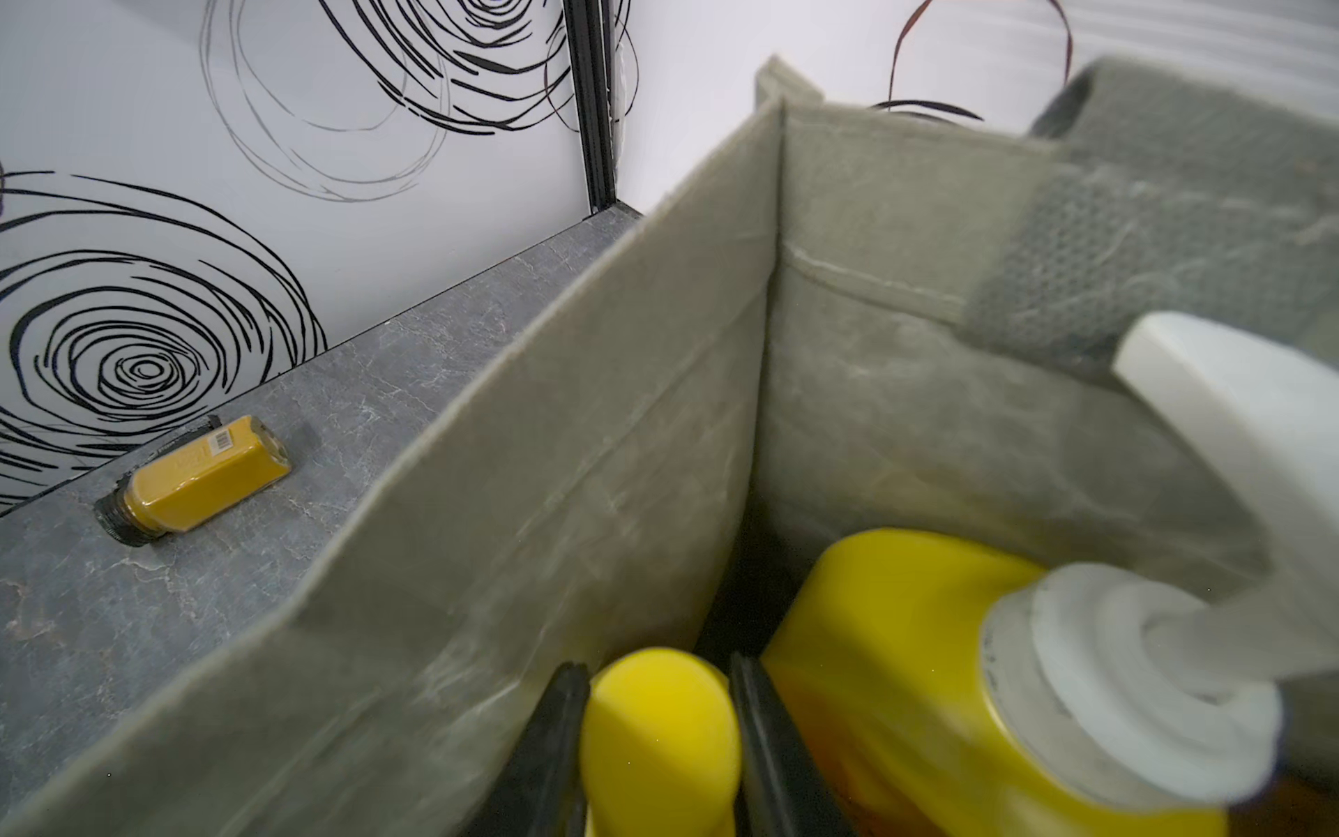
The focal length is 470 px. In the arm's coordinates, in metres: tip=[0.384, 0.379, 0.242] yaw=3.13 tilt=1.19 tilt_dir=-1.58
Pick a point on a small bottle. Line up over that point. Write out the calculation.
Small bottle: pixel (659, 731)
Where the gripper would land: (658, 683)
Error right in the image ≈ 0.000 m
Error up in the image ≈ -0.011 m
Image right, in the arm's axes = (cos(yaw), sin(yaw)) = (cos(3.13), sin(3.13)) = (-1.000, 0.012)
Image up, in the arm's axes = (-sin(yaw), cos(yaw)) = (-0.012, -1.000)
Move = error right × image right + error up × image up = 0.000 × (-1.000, 0.012) + (-0.011) × (-0.012, -1.000) = (0.000, 0.011) m
Target = tip + move = (0.384, 0.379) + (0.000, 0.011) = (0.384, 0.390) m
Length of the move = √(0.000² + 0.011²) = 0.011 m
Lined up already (within 0.02 m)? 0.011 < 0.02, so yes
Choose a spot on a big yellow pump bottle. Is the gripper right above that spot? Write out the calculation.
Big yellow pump bottle: pixel (905, 689)
Where the gripper would land: (658, 683)
Error right in the image ≈ 0.056 m
Error up in the image ≈ 0.003 m
Image right, in the arm's axes = (cos(yaw), sin(yaw)) = (cos(3.13), sin(3.13)) = (-1.000, 0.012)
Image up, in the arm's axes = (-sin(yaw), cos(yaw)) = (-0.012, -1.000)
Move = error right × image right + error up × image up = 0.056 × (-1.000, 0.012) + 0.003 × (-0.012, -1.000) = (-0.056, -0.002) m
Target = tip + move = (0.384, 0.379) + (-0.056, -0.002) = (0.328, 0.377) m
Length of the move = √((-0.056)² + (-0.002)²) = 0.056 m
Lined up (within 0.02 m)? 0.056 ≥ 0.02, so no
